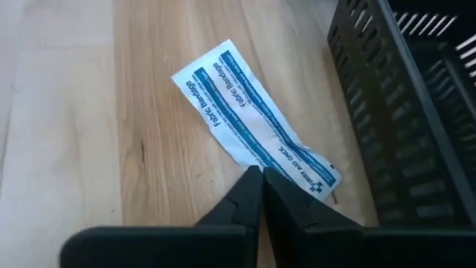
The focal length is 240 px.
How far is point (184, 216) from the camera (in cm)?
9.5
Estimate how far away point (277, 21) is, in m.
0.139
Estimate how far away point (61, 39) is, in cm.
11.5
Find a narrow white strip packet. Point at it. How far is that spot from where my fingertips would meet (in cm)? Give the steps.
Where the fingertips would meet: pixel (262, 176), depth ≈ 10.9 cm
Narrow white strip packet: pixel (217, 82), depth ≈ 11.5 cm
Forward = object depth - fingertip depth = 11.5 - 10.9 = 0.6 cm
Right of the fingertips ≈ -2.1 cm
Down from the fingertips ≈ -4.4 cm
Total distance = √(forward² + right² + down²) = √(0.6² + (-2.1)² + (-4.4)²) = 4.9 cm
